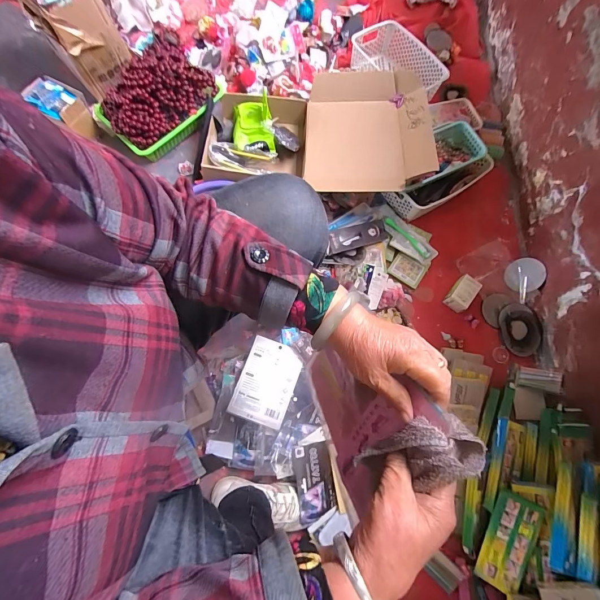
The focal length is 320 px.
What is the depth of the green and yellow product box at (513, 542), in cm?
60.6
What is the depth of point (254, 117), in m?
0.89
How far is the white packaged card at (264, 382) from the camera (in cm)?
71.0
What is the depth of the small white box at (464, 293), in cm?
83.7
